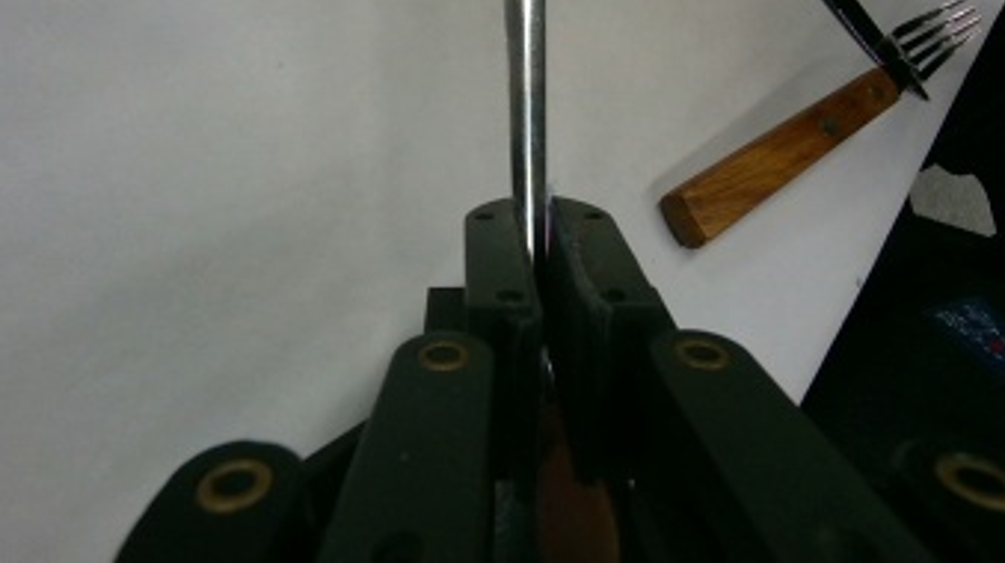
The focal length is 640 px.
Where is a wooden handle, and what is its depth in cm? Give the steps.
Location: (727, 191)
Edges: (768, 133), (796, 175)
Size in pixels = sqrt((796 - 768)^2 + (175 - 133)^2) = 50 px
True size ≈ 1.4 cm
Distance from the camera = focal length * true size / size in pixels = 640 * 1.4 / 50 = 17.9 cm
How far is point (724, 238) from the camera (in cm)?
17.8
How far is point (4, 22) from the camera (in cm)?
11.4
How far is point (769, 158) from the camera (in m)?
0.177
